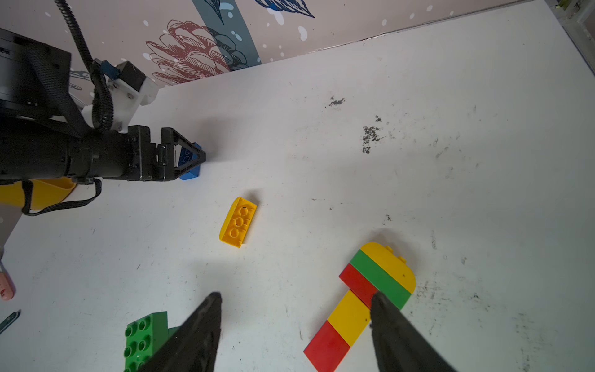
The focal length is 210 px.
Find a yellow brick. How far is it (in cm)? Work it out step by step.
Pixel: (350, 316)
Edges: (339, 333), (362, 302)
Apparent size = √((362 − 339)² + (333 − 302)²) = 39 px
Actual size ≈ 3.8 cm
Distance from the camera = focal length × actual size / apparent size = 210 × 3.8 / 39 = 20.5 cm
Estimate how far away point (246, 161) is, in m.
0.38
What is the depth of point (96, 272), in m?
0.38
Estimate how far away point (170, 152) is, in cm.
28.2
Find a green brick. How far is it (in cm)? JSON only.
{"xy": [362, 262], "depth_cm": 23.4}
